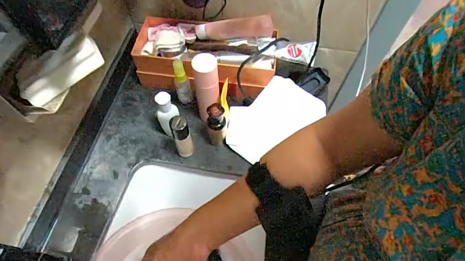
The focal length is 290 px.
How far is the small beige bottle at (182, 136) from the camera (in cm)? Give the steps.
Edges: (175, 115), (188, 157)
True size: about 8.6 cm
Size in pixels = sqrt((188 - 175)^2 + (157 - 115)^2) = 44 px
Depth = focal length * true size / size in pixels = 290 * 8.6 / 44 = 56.7 cm
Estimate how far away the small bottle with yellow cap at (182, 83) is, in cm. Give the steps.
Edges: (176, 57), (186, 104)
True size: about 10.1 cm
Size in pixels = sqrt((186 - 176)^2 + (104 - 57)^2) = 48 px
Depth = focal length * true size / size in pixels = 290 * 10.1 / 48 = 61.0 cm
